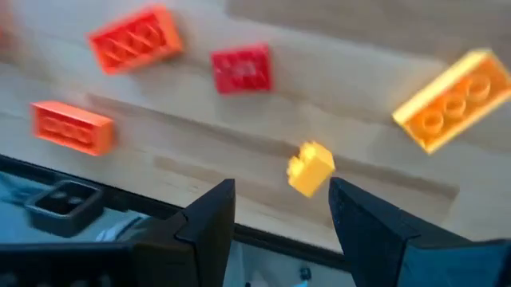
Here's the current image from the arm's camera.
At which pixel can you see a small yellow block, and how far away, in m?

[310, 167], 0.192 m

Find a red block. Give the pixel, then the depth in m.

[242, 68], 0.193 m

